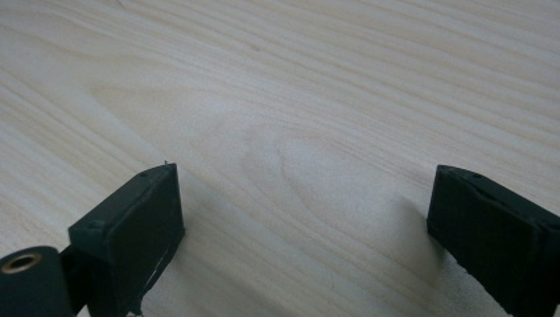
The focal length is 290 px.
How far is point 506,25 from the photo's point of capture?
148 mm

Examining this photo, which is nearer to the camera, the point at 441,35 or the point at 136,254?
the point at 136,254

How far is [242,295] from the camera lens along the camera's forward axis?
0.090 meters

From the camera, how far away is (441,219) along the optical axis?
81 millimetres

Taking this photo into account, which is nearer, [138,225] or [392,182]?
[138,225]

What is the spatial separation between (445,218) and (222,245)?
6.9 cm

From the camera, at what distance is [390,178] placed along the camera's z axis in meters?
0.108

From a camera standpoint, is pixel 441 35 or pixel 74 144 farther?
pixel 441 35

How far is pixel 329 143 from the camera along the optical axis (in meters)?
0.115

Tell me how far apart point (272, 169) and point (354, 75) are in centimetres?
6.0

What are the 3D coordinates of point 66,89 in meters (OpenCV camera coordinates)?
(-0.096, -0.031, 0.128)

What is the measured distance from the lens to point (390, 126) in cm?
11.9

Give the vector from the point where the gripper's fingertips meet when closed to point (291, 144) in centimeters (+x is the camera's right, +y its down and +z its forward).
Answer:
(-0.4, -1.2, 0.3)

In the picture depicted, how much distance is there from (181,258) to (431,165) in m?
0.097

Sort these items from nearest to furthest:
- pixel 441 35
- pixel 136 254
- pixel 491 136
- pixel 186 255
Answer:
1. pixel 136 254
2. pixel 186 255
3. pixel 491 136
4. pixel 441 35

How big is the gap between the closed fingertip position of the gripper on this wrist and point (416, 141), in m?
0.049

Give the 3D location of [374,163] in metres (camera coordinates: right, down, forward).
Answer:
(0.037, 0.002, 0.111)

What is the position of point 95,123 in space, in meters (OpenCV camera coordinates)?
(-0.077, -0.015, 0.120)

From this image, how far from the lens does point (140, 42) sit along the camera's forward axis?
142 mm

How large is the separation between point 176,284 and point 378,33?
14.4 centimetres

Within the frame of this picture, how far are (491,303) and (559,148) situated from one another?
7.2 cm

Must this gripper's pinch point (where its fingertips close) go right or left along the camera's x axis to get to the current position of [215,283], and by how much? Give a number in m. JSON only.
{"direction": "left", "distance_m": 0.029}

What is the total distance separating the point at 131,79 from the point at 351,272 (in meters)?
0.123

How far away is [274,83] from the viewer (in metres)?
0.130

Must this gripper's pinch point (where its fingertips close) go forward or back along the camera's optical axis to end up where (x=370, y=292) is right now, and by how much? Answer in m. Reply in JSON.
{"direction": "back", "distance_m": 0.022}

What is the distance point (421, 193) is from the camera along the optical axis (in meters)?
0.106

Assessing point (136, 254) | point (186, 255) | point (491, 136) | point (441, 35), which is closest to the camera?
point (136, 254)
